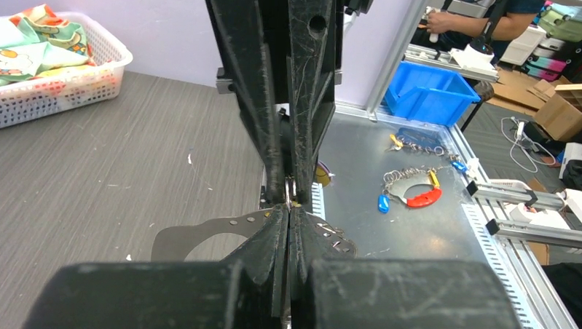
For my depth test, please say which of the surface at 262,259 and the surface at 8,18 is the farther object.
the surface at 8,18
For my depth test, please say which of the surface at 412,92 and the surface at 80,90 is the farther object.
the surface at 412,92
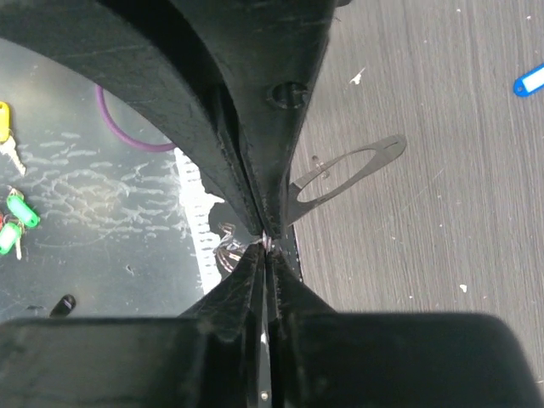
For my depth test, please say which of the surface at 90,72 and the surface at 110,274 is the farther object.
the surface at 110,274
